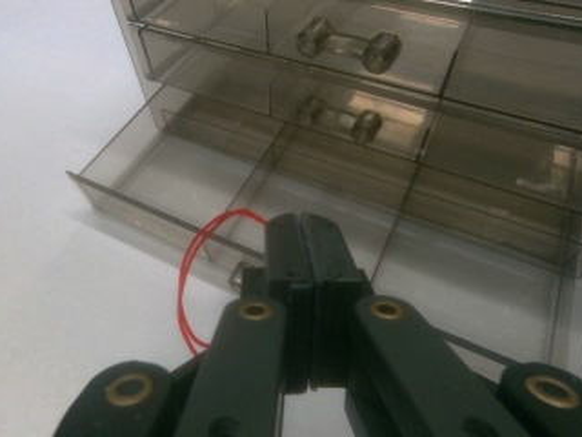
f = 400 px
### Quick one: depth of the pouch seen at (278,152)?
I don't see the pouch anywhere in the frame.

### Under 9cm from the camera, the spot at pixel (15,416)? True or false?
False

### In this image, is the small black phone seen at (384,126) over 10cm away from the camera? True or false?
This image doesn't seem to have a small black phone in it.

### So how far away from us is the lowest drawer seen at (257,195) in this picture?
About 21.3cm

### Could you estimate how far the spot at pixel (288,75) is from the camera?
About 17.0cm

